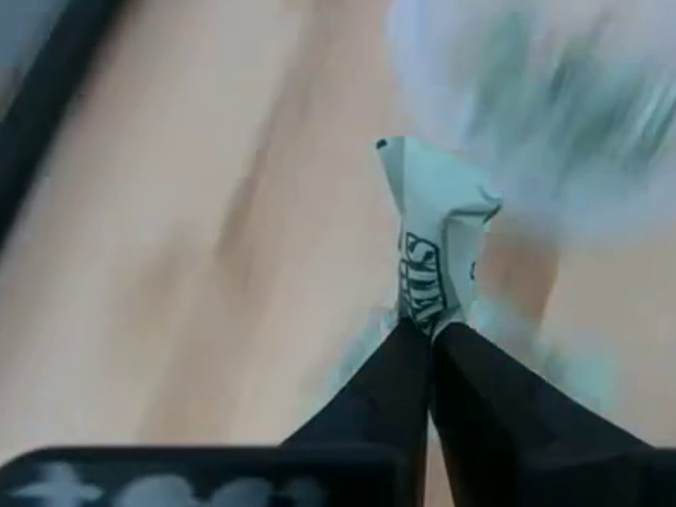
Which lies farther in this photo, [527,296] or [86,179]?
[86,179]

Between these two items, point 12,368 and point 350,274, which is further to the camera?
point 12,368

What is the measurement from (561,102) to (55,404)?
23.0 cm

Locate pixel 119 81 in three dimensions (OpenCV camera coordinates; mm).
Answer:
(-98, -78, 260)

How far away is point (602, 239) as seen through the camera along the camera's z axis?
0.190 metres

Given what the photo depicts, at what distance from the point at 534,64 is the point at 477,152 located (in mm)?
43

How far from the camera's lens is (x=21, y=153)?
25.4 cm

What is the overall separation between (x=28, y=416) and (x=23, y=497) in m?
0.224

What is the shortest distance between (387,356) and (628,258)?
13.9 centimetres

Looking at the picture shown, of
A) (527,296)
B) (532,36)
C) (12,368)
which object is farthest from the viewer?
(12,368)

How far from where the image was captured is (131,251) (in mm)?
236

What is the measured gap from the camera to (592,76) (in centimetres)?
20.6

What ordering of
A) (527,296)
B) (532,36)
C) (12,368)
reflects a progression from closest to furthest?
1. (527,296)
2. (532,36)
3. (12,368)

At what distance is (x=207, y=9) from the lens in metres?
0.259

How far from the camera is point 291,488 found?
35 mm

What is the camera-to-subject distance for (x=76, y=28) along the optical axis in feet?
0.858

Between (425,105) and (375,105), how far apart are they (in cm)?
2.0

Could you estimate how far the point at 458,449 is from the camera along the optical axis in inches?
3.26

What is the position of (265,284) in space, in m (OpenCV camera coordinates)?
(-0.027, 0.012, 0.218)

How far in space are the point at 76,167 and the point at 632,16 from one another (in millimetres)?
241

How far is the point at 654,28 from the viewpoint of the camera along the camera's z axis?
0.672 ft

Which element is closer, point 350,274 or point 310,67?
point 350,274

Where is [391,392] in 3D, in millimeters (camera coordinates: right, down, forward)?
(7, 18, 72)
